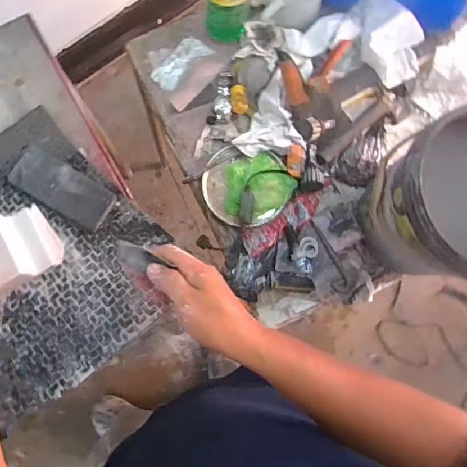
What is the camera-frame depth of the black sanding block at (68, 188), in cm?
57.4
